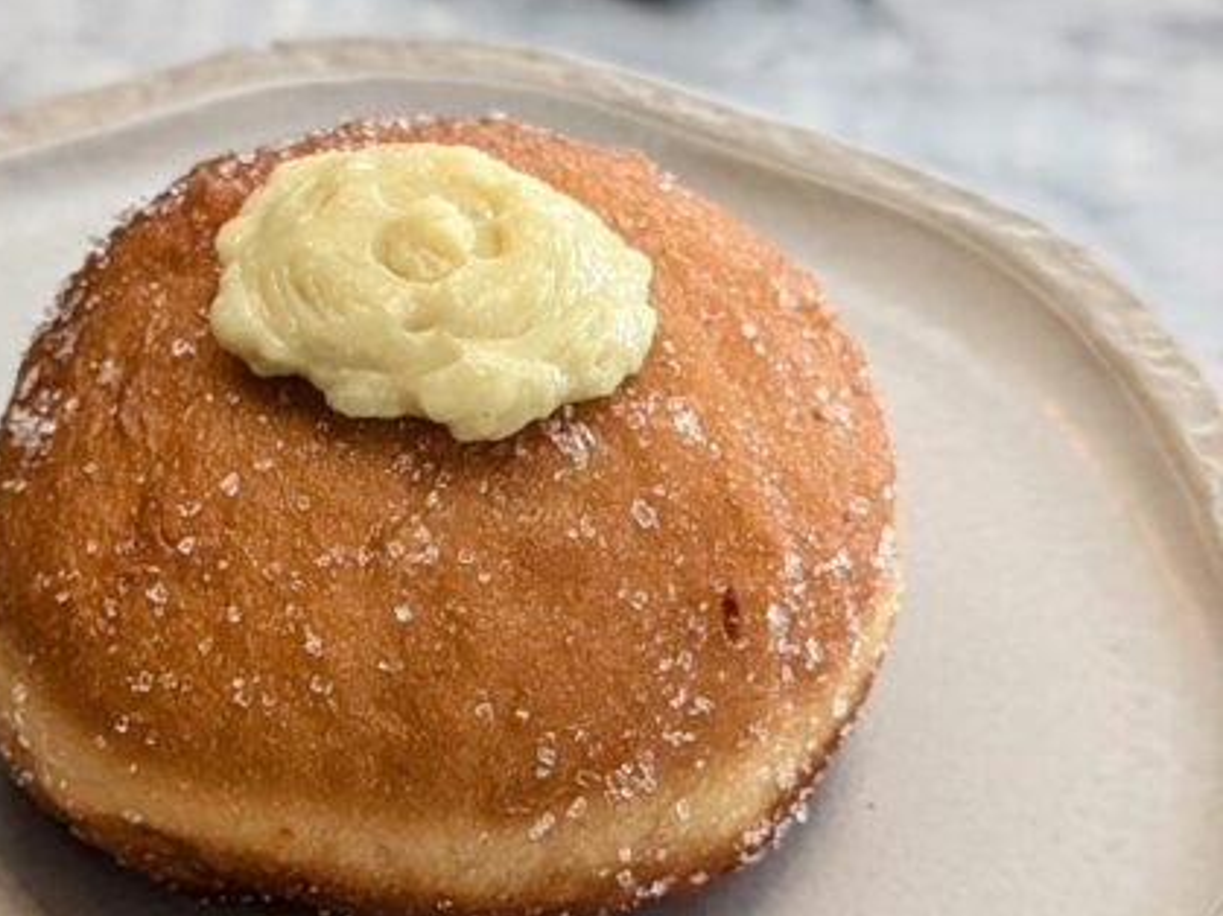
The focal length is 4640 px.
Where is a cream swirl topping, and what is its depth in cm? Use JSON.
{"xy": [430, 287], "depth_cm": 47.4}
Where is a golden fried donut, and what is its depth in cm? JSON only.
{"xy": [430, 584], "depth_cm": 47.1}
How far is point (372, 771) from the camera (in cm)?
46.8
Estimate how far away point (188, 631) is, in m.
0.47
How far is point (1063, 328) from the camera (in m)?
0.55
